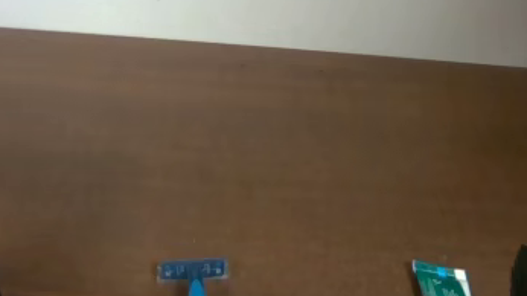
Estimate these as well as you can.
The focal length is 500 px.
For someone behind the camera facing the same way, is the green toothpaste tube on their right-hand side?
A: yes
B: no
A
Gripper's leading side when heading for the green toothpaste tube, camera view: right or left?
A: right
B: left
A
